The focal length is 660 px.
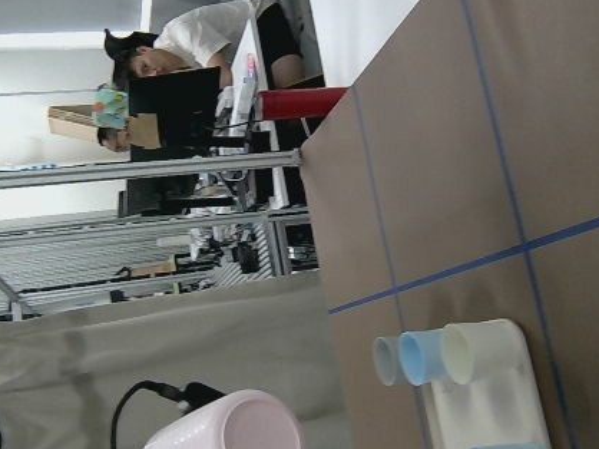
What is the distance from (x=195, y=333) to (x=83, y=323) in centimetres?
33.1

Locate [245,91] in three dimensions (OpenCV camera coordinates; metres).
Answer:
(-0.201, -0.499, 2.473)

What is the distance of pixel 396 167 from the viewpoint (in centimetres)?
112.6

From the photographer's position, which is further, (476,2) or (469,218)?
(469,218)

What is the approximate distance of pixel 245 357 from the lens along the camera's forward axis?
2.063 meters

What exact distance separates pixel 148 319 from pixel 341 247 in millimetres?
837

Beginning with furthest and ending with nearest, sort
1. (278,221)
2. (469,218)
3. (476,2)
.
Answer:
(278,221)
(469,218)
(476,2)

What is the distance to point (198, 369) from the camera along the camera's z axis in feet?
6.627

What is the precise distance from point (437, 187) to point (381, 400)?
0.505 m

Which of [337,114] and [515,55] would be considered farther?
[337,114]

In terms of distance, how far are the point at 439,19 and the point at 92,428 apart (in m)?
1.531

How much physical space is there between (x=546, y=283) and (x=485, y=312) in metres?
0.146

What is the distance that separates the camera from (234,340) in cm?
206.3

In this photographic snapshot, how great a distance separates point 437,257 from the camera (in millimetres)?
1023

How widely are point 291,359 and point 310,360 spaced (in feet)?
0.202

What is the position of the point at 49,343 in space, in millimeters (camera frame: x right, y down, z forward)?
(-726, 346, 1922)

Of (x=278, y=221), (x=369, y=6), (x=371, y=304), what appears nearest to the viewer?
(x=371, y=304)

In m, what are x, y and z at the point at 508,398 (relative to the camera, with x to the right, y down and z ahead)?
(0.277, 0.230, 0.882)

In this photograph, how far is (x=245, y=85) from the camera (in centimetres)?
246.4

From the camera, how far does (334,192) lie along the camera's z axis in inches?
56.48

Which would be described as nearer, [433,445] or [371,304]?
[433,445]

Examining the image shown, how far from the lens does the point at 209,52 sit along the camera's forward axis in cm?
272.3

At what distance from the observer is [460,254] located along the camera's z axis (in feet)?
3.139
